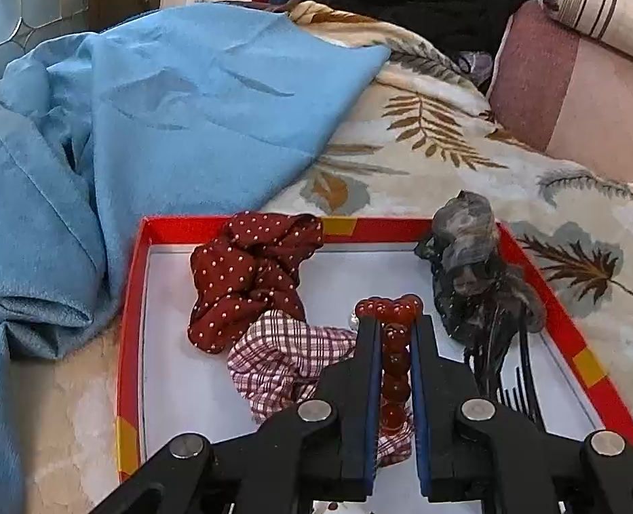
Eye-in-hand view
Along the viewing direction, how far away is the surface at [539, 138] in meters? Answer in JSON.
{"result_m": 0.523}
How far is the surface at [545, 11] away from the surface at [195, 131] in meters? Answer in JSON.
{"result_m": 0.510}
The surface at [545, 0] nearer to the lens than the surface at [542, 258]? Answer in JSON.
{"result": false}
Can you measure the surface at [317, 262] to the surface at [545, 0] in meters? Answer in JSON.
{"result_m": 0.484}
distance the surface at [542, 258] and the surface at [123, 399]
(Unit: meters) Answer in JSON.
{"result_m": 0.330}
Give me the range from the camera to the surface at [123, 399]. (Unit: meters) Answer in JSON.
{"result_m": 0.166}
